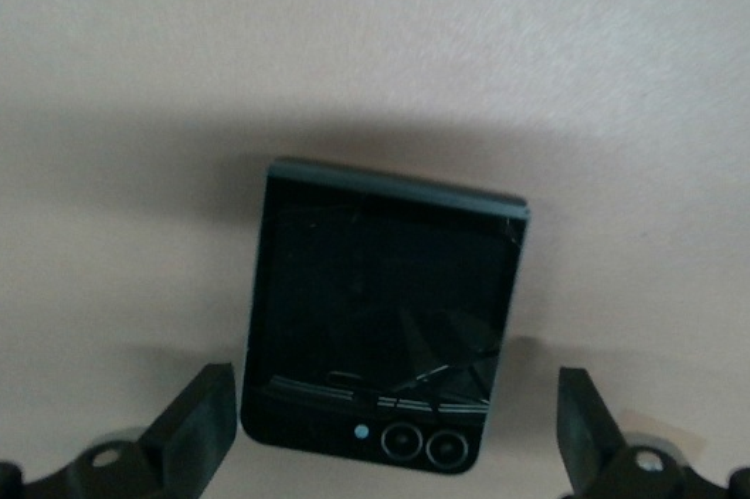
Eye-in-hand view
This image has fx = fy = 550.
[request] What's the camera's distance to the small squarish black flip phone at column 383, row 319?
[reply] 150 mm
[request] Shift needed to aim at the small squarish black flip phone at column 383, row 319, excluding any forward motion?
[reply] left 4 mm; up 23 mm
